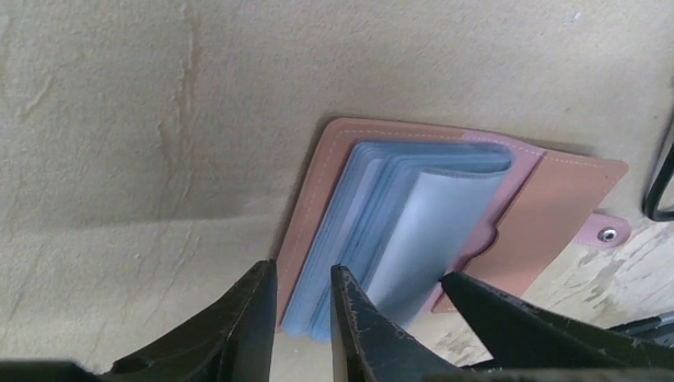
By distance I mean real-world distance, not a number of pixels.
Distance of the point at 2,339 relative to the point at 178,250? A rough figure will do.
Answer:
Roughly 64mm.
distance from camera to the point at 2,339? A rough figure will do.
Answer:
It's roughly 151mm from the lens.
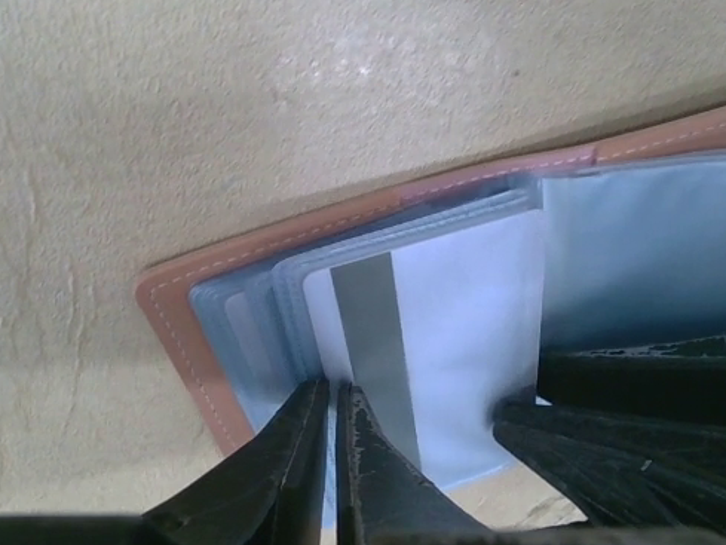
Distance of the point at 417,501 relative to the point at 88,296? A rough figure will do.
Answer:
Roughly 87mm.
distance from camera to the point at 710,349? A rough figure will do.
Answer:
It's roughly 149mm from the lens.
